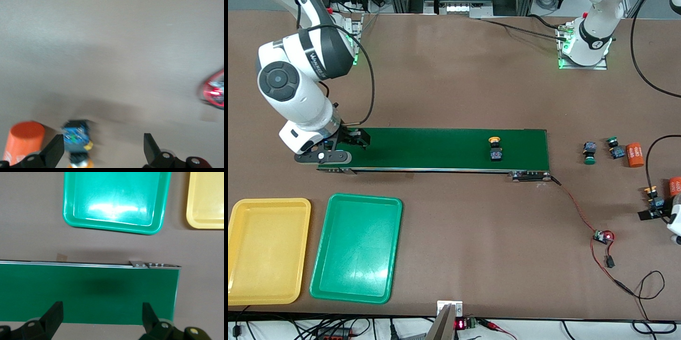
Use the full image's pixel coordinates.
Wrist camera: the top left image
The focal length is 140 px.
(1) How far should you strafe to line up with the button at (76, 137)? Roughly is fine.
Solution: 4 centimetres left
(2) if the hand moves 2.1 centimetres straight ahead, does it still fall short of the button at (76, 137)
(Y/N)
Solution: Y
